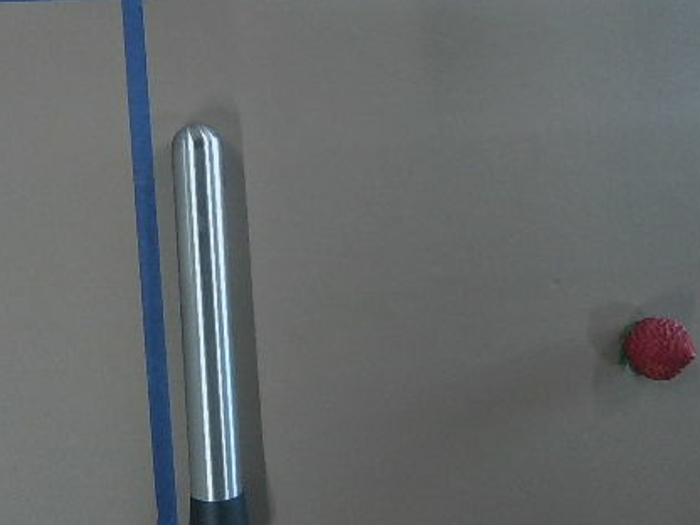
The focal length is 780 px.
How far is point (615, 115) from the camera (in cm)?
40.7
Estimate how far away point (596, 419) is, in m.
0.408
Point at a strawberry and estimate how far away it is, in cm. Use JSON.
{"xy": [657, 349], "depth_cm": 38.7}
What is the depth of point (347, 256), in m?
0.390
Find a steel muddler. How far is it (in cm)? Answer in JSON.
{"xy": [209, 352], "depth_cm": 36.5}
